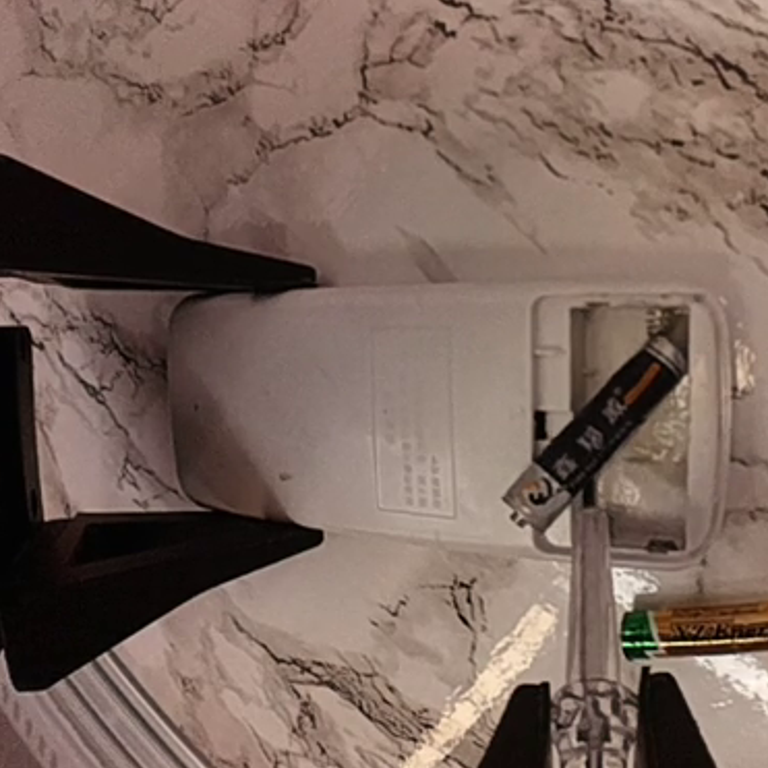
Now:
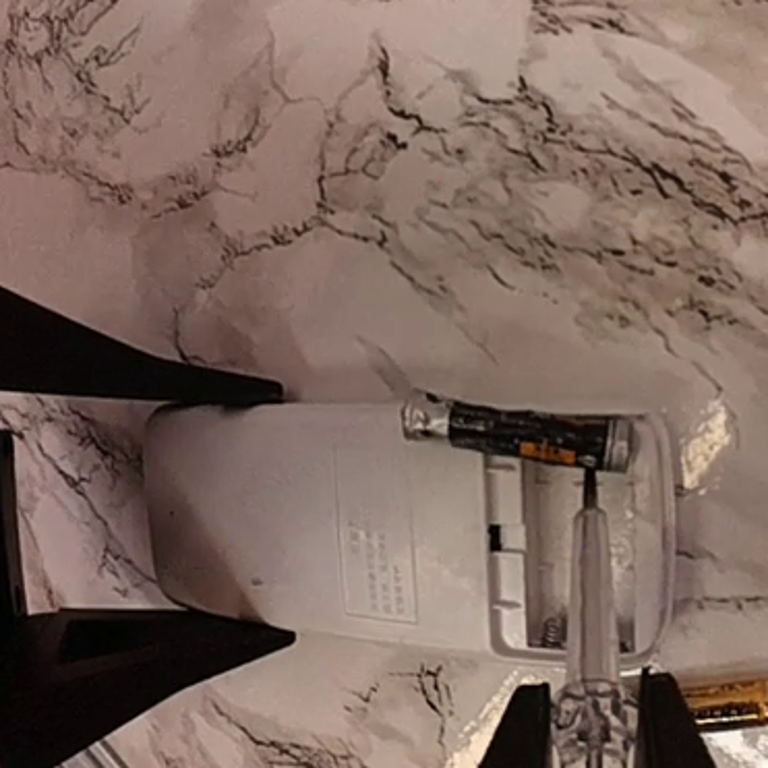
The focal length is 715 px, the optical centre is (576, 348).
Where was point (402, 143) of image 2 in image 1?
[451, 32]
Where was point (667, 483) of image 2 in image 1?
[725, 382]
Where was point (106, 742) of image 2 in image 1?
[120, 659]
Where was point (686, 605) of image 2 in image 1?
[737, 515]
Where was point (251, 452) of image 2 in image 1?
[283, 347]
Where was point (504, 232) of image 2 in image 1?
[557, 121]
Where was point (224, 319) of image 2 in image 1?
[257, 214]
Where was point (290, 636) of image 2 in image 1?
[318, 535]
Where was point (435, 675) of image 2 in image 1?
[469, 588]
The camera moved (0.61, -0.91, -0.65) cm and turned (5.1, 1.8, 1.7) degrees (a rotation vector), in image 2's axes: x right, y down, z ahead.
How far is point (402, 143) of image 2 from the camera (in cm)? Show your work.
Match in image 1: (451, 32)
Lens distortion: too large to triangulate
Depth ≈ 16.1 cm
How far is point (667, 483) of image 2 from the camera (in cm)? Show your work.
Match in image 1: (725, 382)
Lens distortion: small
With the camera's turn undone = (725, 382) rotated by (-5.1, -1.8, -1.7) degrees = (705, 442)
Parallax in y = 442 - 483 = -41 px
Pixels from centre = 442 - 348 = 94 px
Depth = (focal length × move down - pixels from centre × move ahead) / parallax = (715 × (-0.91) - 94 × (-0.65)) / (-41) = (-650.65 - (-61.1)) / (-41) = -589.55 / (-41) = 14.4 cm
